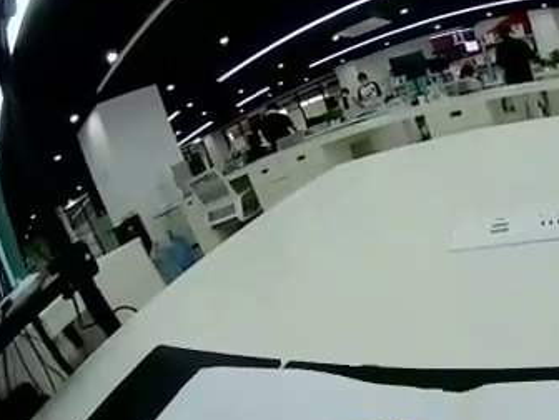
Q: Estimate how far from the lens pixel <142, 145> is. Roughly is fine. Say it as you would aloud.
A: one hundred seventy-seven inches
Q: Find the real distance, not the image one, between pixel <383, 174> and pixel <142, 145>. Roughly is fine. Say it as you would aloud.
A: one hundred seventy-seven inches
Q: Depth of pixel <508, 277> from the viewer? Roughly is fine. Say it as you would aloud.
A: seven inches
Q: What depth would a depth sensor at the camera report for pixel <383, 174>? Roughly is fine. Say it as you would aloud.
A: twenty-three inches
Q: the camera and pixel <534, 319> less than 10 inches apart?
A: yes
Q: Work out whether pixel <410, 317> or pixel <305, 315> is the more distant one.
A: pixel <305, 315>
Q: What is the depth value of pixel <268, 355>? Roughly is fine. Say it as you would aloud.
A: eight inches
